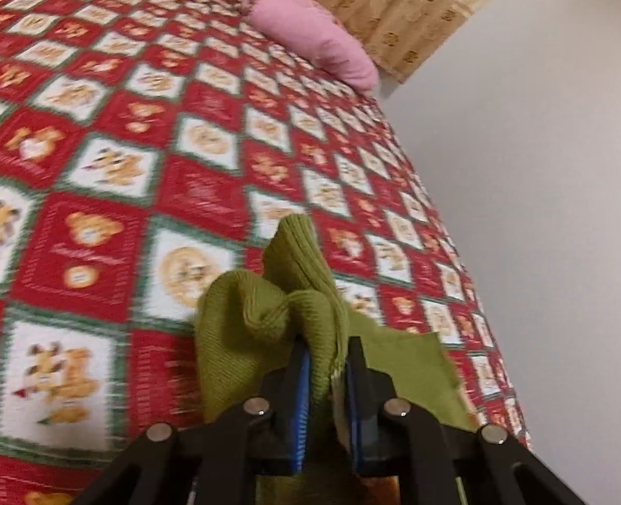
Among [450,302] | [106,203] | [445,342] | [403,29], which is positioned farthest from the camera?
[403,29]

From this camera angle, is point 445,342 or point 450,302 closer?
point 445,342

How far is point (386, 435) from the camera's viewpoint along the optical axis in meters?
0.07

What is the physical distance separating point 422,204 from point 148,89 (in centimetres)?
65.8

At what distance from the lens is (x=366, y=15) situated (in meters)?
1.17

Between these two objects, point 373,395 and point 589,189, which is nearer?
point 373,395

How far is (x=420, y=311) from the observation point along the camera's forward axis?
1.415ft

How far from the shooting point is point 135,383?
6.56 inches

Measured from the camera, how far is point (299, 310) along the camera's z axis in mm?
116

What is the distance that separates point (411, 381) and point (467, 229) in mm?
1287

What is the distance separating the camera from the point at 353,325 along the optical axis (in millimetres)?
309

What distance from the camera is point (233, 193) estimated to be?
1.059 ft

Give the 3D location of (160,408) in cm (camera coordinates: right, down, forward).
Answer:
(-9.6, 9.7, 16.7)

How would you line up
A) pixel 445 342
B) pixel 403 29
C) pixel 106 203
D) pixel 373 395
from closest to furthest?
1. pixel 373 395
2. pixel 106 203
3. pixel 445 342
4. pixel 403 29

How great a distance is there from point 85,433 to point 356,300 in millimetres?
297

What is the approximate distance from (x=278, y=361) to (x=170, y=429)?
6.4cm

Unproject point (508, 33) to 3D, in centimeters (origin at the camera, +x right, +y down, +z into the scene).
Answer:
(107.1, -124.2, 119.3)

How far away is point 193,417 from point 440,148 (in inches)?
69.09

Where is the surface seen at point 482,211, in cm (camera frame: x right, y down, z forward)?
(81.1, -20.1, 134.3)

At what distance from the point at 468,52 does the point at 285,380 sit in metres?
1.96

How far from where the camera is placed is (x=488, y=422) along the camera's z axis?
37.8cm

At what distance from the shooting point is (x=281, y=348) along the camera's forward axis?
125mm
